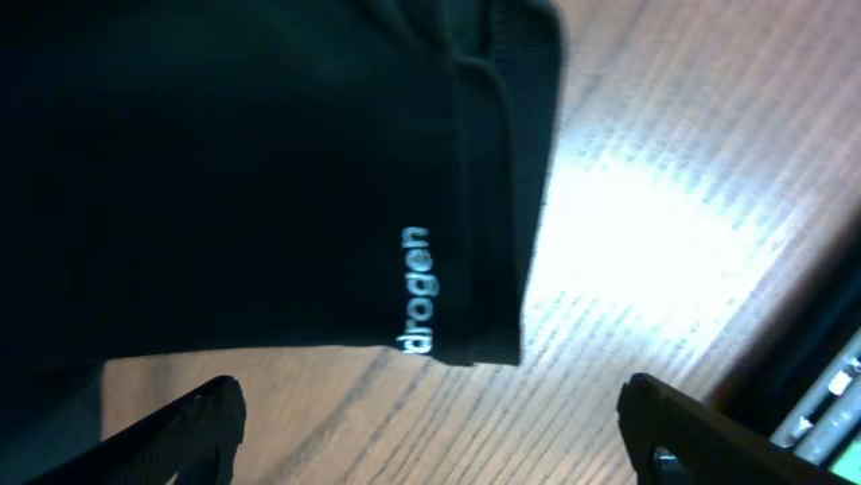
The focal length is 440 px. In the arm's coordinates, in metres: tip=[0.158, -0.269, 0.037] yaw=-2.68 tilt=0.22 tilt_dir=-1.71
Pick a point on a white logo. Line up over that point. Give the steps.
White logo: at (423, 284)
Where the gripper would land: (416, 332)
Error right in the image ≈ 0.002 m
Error up in the image ≈ 0.013 m
Image right, in the arm's axes = (cos(yaw), sin(yaw)) = (cos(-2.68), sin(-2.68)) = (-0.895, -0.445)
Image up, in the arm's axes = (-sin(yaw), cos(yaw)) = (0.445, -0.895)
Move = error right × image right + error up × image up = 0.002 × (-0.895, -0.445) + 0.013 × (0.445, -0.895) = (0.004, -0.013) m
Goal = tip + move = (0.158, -0.269) + (0.004, -0.013) = (0.162, -0.282) m
Distance to move = √(0.004² + (-0.013)²) = 0.014 m
Lined up to begin with (within 0.02 m)? 0.014 < 0.02, so yes
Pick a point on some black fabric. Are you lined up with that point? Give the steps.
Black fabric: at (276, 154)
Where the gripper would land: (416, 332)
Error right in the image ≈ -0.037 m
Error up in the image ≈ 0.049 m
Image right, in the arm's axes = (cos(yaw), sin(yaw)) = (cos(-2.68), sin(-2.68)) = (-0.895, -0.445)
Image up, in the arm's axes = (-sin(yaw), cos(yaw)) = (0.445, -0.895)
Move = error right × image right + error up × image up = -0.037 × (-0.895, -0.445) + 0.049 × (0.445, -0.895) = (0.055, -0.027) m
Goal = tip + move = (0.158, -0.269) + (0.055, -0.027) = (0.213, -0.296) m
Distance to move = √(0.055² + (-0.027)²) = 0.061 m
Lined up (within 0.02 m)? 0.061 ≥ 0.02, so no
